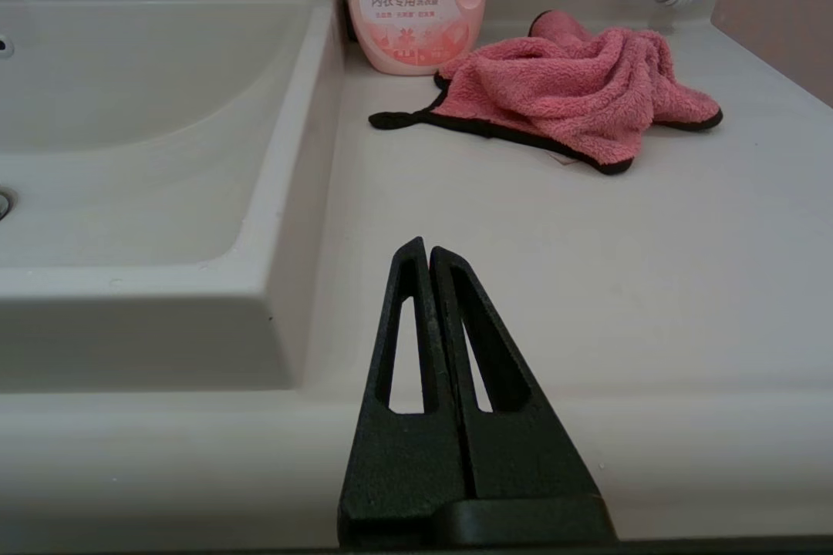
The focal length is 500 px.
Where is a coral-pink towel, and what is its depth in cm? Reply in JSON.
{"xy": [572, 92], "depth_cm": 30.3}
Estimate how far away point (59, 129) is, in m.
0.43
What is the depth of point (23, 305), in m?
0.16
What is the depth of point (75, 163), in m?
0.43
